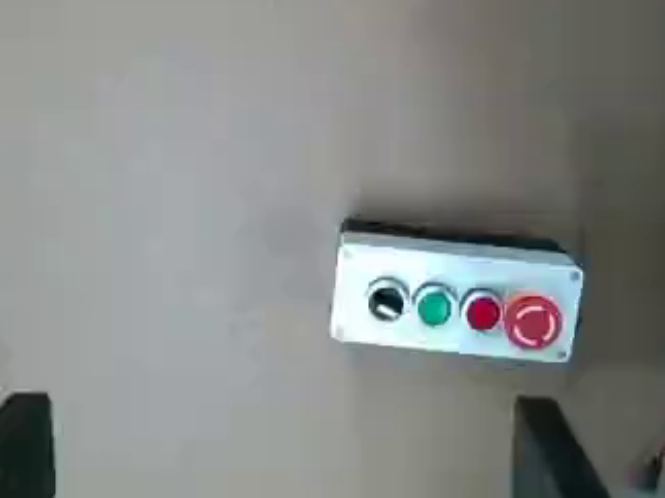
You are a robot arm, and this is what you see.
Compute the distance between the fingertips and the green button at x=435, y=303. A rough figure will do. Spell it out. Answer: forty centimetres
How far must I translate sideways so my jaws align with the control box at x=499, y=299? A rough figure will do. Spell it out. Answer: twelve centimetres to the right
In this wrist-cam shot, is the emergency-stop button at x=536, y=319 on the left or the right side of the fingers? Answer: right
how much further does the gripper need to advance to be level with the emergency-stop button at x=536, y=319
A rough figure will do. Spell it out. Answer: thirty-seven centimetres
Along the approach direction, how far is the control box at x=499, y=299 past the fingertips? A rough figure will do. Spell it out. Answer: thirty-eight centimetres
